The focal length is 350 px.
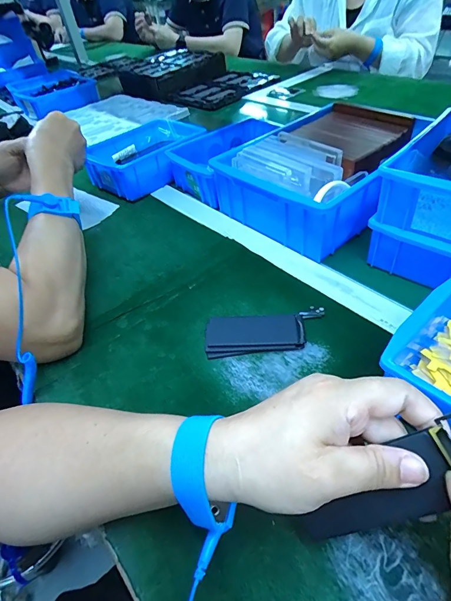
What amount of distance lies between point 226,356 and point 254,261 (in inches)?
5.64

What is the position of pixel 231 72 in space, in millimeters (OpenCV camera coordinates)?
(21, -765, 1169)

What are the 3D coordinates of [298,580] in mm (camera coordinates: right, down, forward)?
(46, 175, 218)

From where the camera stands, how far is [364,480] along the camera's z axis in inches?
6.53

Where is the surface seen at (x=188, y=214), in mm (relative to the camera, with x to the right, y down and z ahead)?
(-58, -137, 552)

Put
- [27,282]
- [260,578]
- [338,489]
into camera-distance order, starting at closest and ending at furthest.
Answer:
[338,489], [260,578], [27,282]

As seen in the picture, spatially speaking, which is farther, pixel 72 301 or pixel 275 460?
pixel 72 301

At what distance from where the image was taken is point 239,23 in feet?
4.706

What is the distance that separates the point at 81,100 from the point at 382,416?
1.162 metres

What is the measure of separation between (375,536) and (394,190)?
29.6 centimetres

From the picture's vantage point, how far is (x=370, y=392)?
17.6 centimetres

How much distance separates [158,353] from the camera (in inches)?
13.94

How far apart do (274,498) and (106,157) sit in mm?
652

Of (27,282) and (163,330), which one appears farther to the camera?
(163,330)

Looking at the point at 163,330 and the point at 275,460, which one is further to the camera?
the point at 163,330

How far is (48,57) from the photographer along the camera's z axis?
175.2cm

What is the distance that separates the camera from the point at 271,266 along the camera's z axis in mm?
430

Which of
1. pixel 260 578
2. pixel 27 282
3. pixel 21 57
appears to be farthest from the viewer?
pixel 21 57

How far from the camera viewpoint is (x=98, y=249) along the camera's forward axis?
502mm

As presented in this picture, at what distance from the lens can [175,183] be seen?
24.30 inches

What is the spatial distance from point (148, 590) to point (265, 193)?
38.6cm

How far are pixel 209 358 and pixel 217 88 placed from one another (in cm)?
97.5

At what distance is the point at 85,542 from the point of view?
88.3 cm
